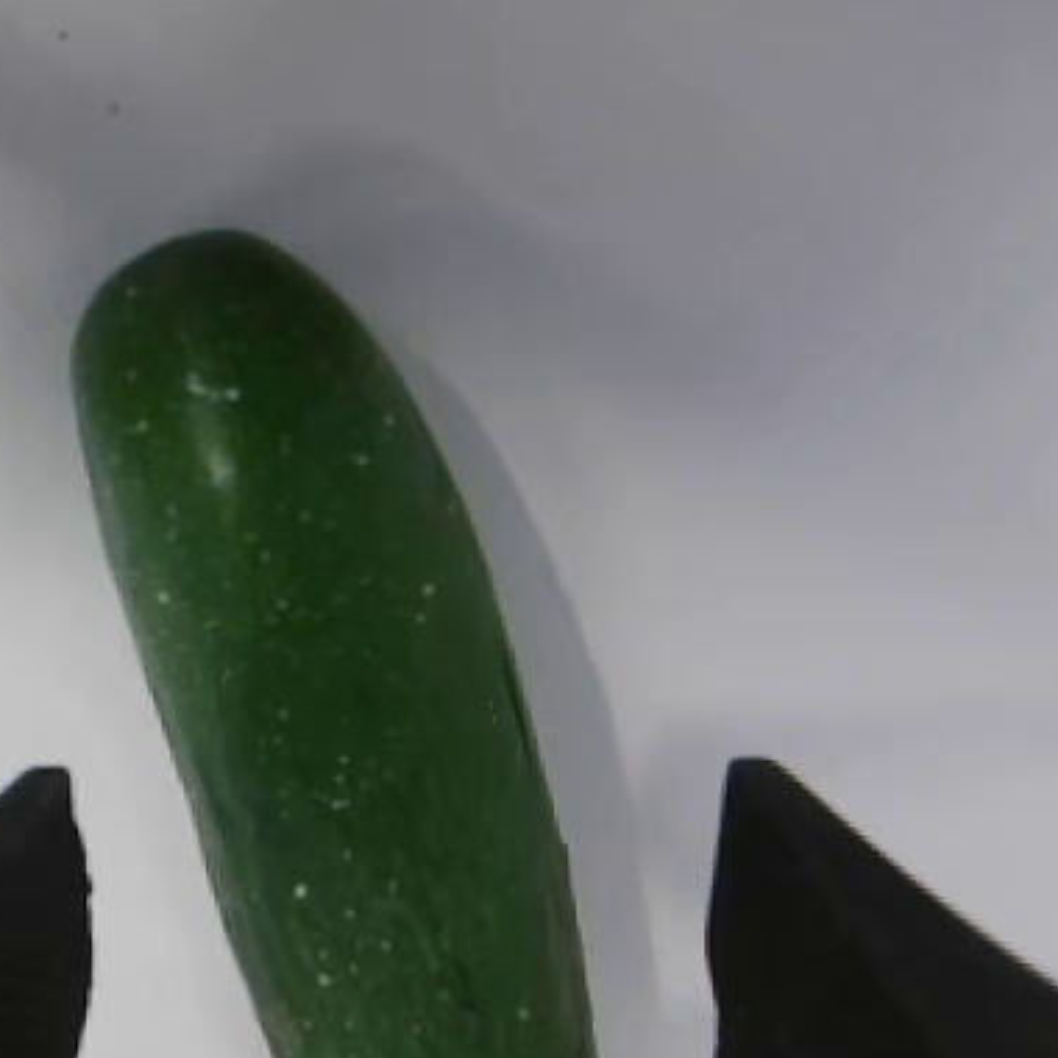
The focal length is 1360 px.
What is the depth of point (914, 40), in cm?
19.0
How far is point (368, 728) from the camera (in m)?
0.144
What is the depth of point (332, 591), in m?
0.141
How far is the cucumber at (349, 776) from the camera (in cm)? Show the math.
Physical size ~ 4.0 cm
Edges: (195, 822), (528, 723)
Apparent size = sqrt((528 - 195)**2 + (822 - 723)**2) = 347 px
Distance from the camera = focal length * physical size / apparent size = 1360 * 4.0 / 347 = 15.7 cm
